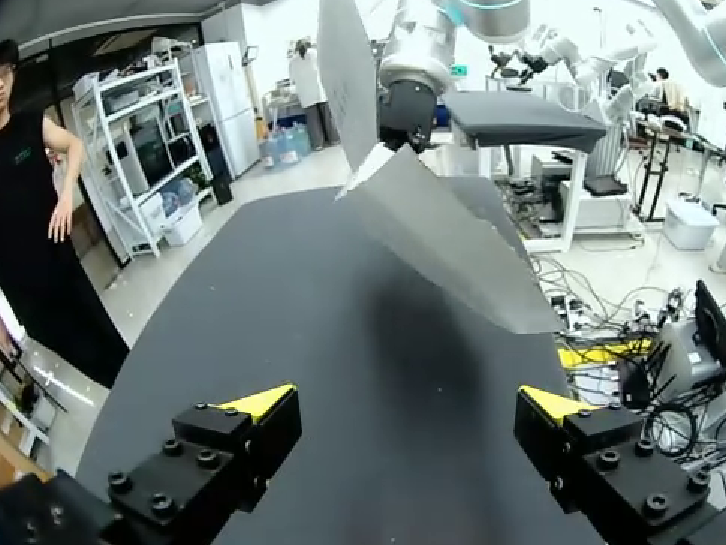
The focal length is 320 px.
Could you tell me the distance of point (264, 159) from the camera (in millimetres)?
3744

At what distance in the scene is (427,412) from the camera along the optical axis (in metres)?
0.291

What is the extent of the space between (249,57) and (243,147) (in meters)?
1.253

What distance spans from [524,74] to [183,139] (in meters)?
3.447

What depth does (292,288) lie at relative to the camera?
0.497 metres

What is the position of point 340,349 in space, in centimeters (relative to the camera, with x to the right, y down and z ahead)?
(-2.9, 9.4, 37.8)

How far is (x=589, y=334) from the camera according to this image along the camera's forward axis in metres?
1.081

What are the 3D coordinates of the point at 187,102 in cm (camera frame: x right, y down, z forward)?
(-206.0, -189.1, 280.9)

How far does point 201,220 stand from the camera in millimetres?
2998

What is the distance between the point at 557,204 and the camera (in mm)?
1662

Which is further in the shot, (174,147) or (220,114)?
(220,114)

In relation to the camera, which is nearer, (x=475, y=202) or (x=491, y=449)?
(x=491, y=449)

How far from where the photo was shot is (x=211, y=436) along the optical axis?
6.8cm

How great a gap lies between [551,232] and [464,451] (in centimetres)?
169.2

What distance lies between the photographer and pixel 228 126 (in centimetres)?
349.1

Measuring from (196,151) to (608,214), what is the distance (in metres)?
3.937

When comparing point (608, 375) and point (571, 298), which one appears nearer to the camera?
point (608, 375)

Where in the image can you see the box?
(437, 234)
